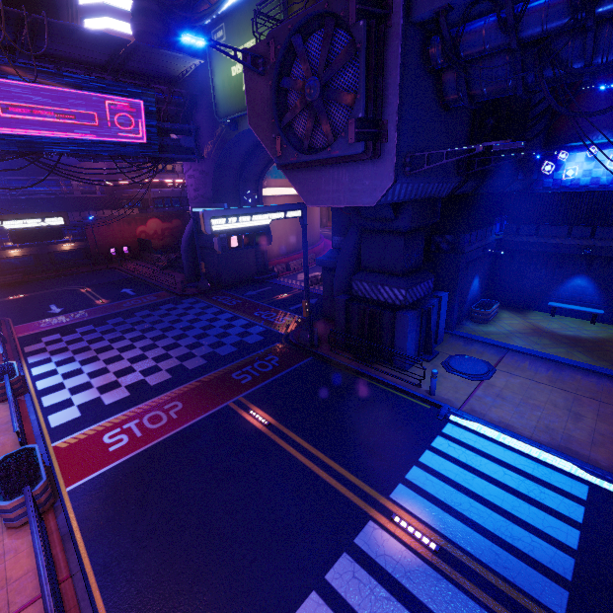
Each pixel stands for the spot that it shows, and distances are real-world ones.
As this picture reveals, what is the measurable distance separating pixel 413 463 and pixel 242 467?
522 cm

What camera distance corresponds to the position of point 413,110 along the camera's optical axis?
9842mm

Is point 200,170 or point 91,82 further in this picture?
point 200,170

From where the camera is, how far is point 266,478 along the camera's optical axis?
935 centimetres

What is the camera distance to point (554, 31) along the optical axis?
7.85 m

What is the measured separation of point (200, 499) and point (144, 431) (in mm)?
4036

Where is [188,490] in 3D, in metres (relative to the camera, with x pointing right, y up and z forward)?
(-3.40, -5.27, 9.08)

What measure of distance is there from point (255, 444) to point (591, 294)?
19.8m

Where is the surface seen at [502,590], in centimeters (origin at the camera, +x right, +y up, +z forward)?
(404, -585, 653)

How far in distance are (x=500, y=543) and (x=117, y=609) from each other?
8.47m

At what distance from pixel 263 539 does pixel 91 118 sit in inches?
978

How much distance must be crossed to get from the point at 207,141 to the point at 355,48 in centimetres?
1971

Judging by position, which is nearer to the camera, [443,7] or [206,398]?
[443,7]

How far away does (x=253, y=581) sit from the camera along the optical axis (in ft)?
22.5

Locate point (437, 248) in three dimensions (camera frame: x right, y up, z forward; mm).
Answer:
(7303, 3240, 17557)

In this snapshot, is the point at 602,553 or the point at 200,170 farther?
the point at 200,170

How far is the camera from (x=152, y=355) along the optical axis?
16955 mm

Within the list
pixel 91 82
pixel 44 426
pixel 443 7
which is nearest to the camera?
pixel 443 7

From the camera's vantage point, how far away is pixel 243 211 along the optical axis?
12549 mm

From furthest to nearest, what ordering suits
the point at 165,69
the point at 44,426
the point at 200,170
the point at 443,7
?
the point at 200,170 → the point at 165,69 → the point at 44,426 → the point at 443,7

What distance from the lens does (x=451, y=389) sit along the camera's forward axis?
12712mm

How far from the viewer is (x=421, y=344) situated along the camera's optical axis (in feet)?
48.9

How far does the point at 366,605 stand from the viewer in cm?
639
